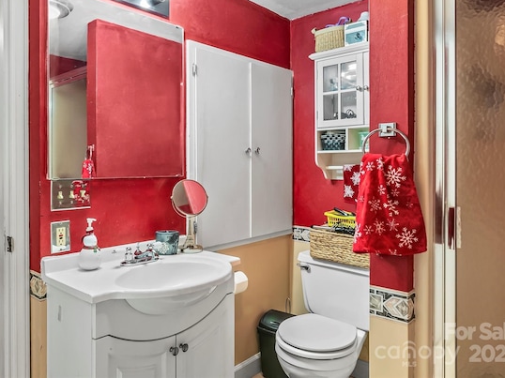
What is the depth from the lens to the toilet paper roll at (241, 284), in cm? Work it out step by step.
Edge pixels: (240, 271), (241, 293)
Real span parallel to the image plane ≈ 10.4 cm
Span in pixels = √((241 - 240)² + (293 - 271)²) = 22 px
Focal length ≈ 400 px
Distance from the camera = focal length · real span / span in pixels = 400 · 10.4 / 22 = 189.1 cm
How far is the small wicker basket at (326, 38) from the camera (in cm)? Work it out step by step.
Edge pixels: (314, 41), (344, 35)
Real span parallel to the image plane ≈ 17.2 cm
Span in pixels = √((344 - 314)² + (41 - 35)²) = 31 px
Distance from the camera = focal length · real span / span in pixels = 400 · 17.2 / 31 = 221.9 cm
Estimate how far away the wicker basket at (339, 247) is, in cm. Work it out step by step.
Edge pixels: (309, 243), (369, 255)
Real span parallel to the image plane ≈ 32.9 cm
Span in pixels = √((369 - 309)² + (255 - 243)²) = 61 px
Distance from the camera = focal length · real span / span in pixels = 400 · 32.9 / 61 = 215.7 cm
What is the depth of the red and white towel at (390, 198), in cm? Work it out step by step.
Edge pixels: (391, 154), (390, 255)
Real span parallel to the image plane ≈ 31.1 cm
Span in pixels = √((391 - 390)² + (255 - 154)²) = 101 px
Distance from the camera = focal length · real span / span in pixels = 400 · 31.1 / 101 = 123.2 cm
